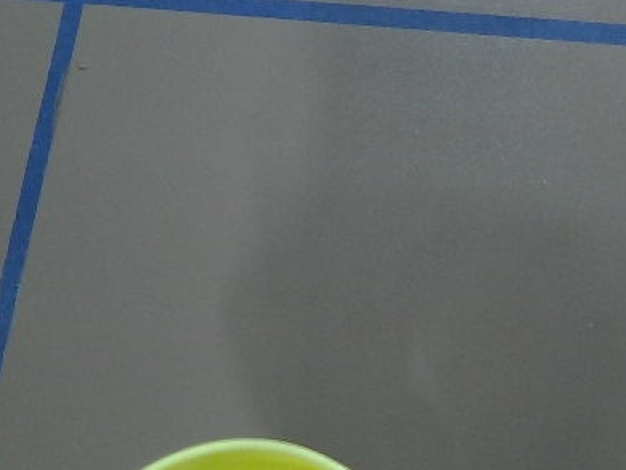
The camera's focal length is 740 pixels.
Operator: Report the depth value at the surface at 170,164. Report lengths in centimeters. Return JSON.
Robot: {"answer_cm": 35}
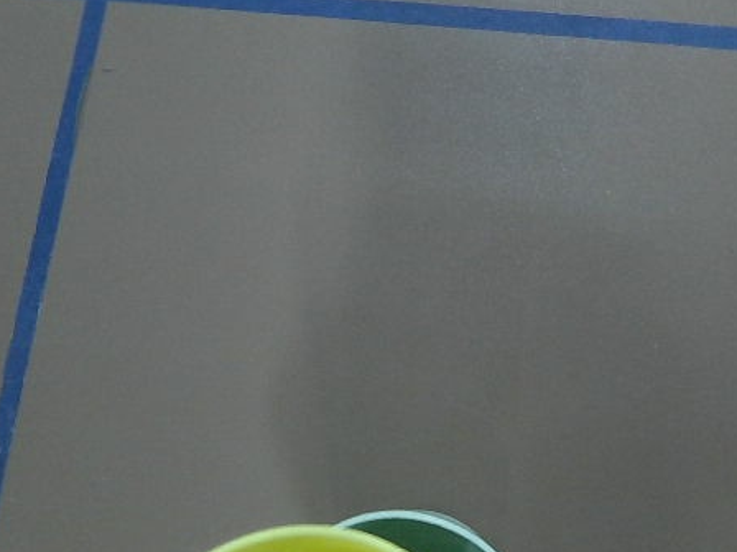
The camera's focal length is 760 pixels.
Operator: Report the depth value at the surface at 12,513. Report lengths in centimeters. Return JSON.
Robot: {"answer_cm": 32}
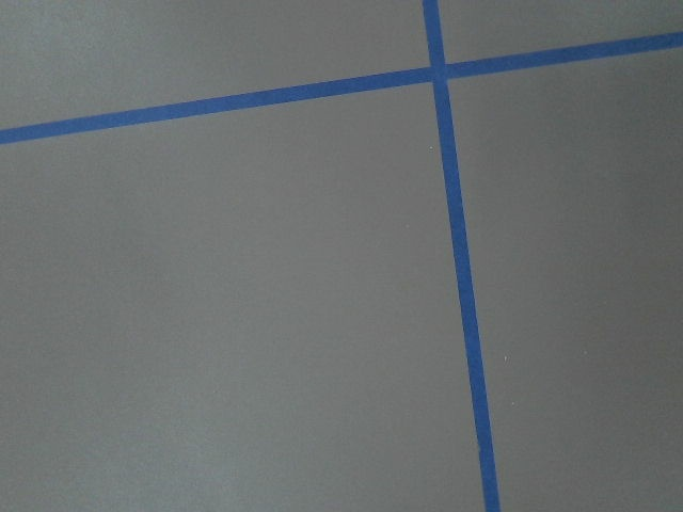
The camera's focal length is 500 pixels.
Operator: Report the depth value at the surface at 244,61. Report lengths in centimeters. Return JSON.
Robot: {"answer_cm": 33}
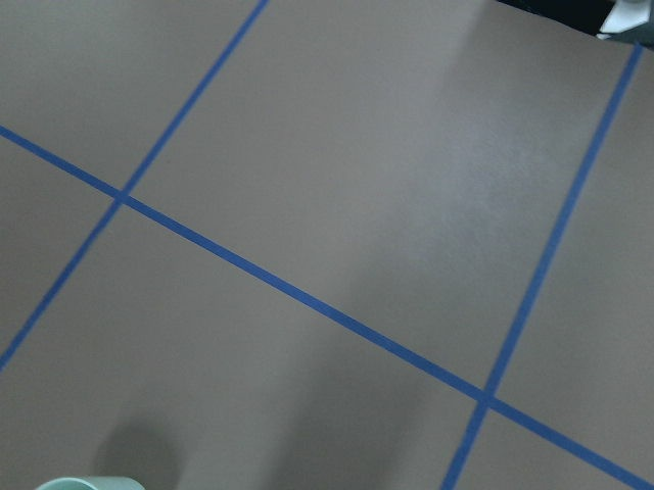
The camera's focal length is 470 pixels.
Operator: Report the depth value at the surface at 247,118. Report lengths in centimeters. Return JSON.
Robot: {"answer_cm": 52}
